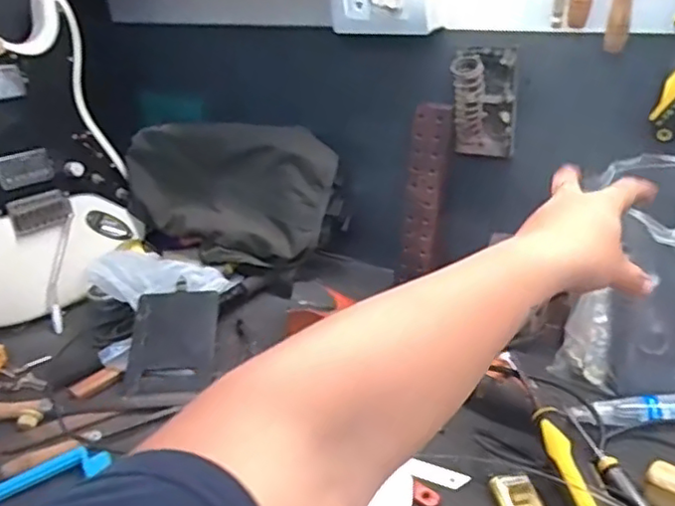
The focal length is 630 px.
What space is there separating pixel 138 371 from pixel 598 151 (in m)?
0.560

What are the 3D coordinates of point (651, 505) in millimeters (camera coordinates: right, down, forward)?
(258, 208, 505)

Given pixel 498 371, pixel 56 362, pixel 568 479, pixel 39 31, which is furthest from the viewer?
pixel 39 31

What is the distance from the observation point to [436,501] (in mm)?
545

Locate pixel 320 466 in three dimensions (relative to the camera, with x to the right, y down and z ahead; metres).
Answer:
(-0.008, 0.102, 0.295)

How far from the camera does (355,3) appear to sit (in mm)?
728

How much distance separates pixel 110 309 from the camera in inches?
32.74

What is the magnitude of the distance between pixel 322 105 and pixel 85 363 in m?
0.530

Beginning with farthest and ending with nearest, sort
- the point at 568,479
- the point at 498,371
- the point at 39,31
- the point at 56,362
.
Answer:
the point at 39,31 > the point at 56,362 > the point at 498,371 > the point at 568,479

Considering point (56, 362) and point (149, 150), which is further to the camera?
point (149, 150)

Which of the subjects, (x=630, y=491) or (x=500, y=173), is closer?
(x=630, y=491)

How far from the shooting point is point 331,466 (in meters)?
0.300

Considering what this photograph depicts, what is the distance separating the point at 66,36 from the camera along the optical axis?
2.817 ft

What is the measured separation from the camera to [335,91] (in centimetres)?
101.9

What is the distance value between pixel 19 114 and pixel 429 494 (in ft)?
2.182

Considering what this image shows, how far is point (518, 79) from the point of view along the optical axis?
694 millimetres

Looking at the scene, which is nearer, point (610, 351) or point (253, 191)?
point (610, 351)

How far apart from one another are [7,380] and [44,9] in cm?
47.8

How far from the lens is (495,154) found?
29.17 inches

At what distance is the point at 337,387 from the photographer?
31.9 centimetres

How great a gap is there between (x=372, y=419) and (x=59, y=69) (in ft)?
2.360

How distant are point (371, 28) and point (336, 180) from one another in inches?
7.33

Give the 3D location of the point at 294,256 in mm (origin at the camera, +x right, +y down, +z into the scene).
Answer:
(-55, 7, 826)
